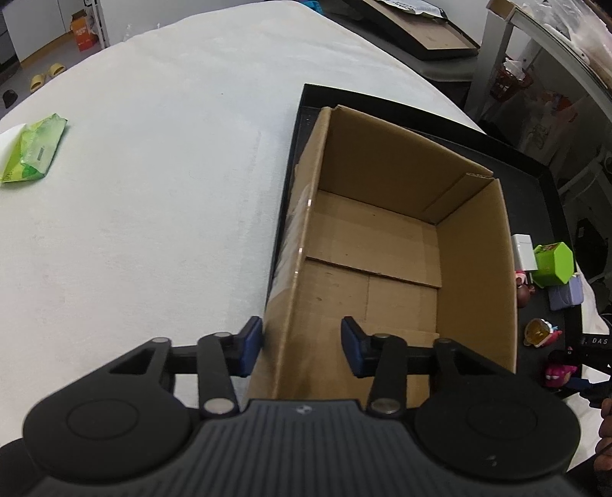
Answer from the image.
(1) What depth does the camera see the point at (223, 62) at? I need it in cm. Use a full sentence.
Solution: The distance from the camera to the point at (223, 62) is 34 cm.
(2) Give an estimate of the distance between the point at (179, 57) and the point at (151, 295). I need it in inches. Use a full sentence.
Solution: The estimated distance from the point at (151, 295) to the point at (179, 57) is 15 in.
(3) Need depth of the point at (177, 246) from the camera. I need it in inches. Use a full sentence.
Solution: From where the picture was taken, the point at (177, 246) is about 9 in away.
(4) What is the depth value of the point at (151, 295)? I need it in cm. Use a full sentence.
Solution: The point at (151, 295) appears at a camera distance of 20 cm.
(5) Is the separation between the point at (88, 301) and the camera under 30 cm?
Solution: Yes
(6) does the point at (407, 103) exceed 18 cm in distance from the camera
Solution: Yes
